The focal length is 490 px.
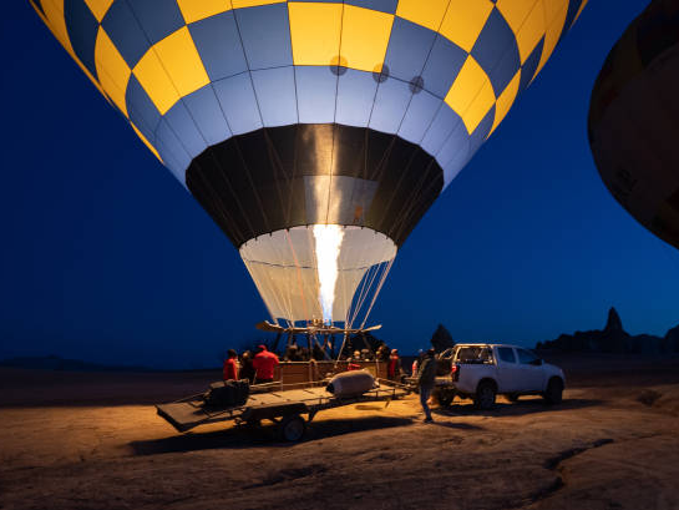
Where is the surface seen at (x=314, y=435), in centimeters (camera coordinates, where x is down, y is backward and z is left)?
(292, -792, 41)

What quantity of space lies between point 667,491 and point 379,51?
373 inches

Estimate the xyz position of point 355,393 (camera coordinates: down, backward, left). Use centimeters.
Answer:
(235, -835, -27)

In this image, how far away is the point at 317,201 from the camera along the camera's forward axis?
1139 centimetres

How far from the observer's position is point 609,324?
2293 inches

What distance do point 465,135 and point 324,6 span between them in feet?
16.8

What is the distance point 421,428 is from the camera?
7.74 metres

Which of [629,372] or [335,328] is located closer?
[335,328]

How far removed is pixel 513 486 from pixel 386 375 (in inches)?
314

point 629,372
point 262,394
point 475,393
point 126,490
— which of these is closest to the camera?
point 126,490

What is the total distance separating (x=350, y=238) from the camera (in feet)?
39.3

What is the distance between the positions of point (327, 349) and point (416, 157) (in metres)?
5.23

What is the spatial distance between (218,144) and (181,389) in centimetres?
1171

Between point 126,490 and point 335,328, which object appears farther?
point 335,328

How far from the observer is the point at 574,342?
57.2 metres

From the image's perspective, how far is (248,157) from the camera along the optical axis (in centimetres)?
1128

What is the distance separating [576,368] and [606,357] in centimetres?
2059

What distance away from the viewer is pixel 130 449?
7080 mm

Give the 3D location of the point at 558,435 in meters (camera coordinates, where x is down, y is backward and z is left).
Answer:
(2.38, -6.53, -2.88)

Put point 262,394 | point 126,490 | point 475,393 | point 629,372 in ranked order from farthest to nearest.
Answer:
point 629,372 → point 475,393 → point 262,394 → point 126,490

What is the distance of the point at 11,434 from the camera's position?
816cm

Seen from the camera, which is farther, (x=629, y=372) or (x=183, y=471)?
(x=629, y=372)

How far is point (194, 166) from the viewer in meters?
12.1
